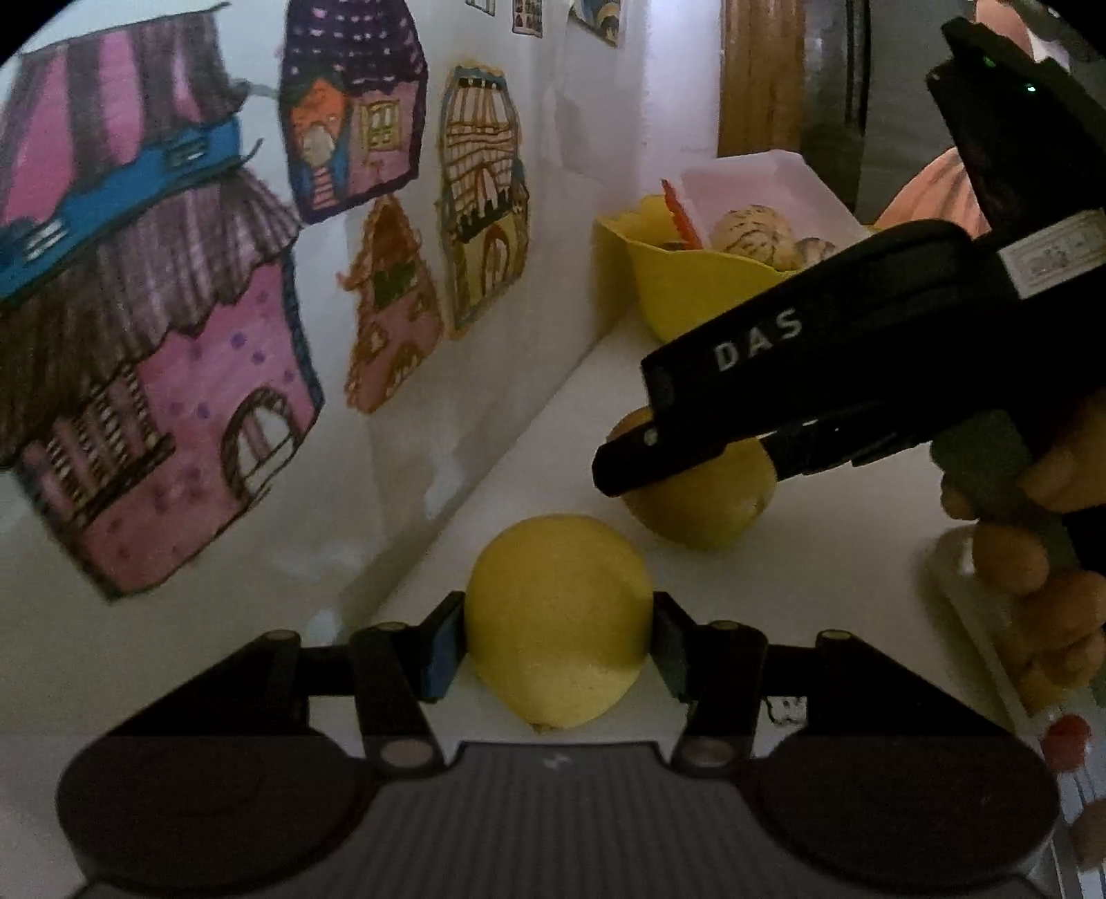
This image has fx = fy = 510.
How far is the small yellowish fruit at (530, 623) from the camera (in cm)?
13.1
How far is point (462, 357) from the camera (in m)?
0.19
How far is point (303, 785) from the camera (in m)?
0.05
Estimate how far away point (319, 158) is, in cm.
9.0
